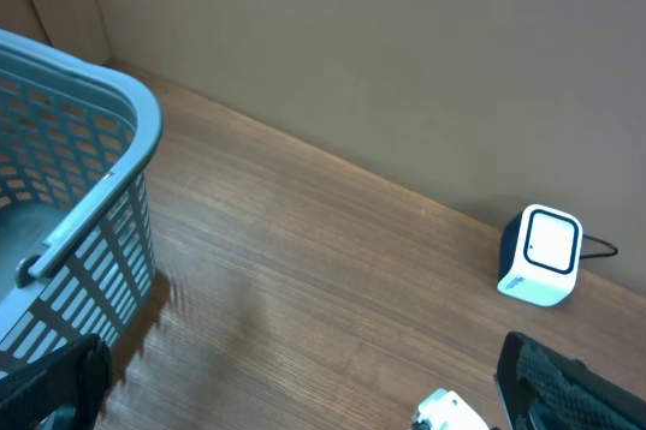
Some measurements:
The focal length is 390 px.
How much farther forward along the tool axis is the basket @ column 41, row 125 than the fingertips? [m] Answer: 0.317 meters
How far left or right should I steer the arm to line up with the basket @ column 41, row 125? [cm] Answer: left: 26.4 centimeters
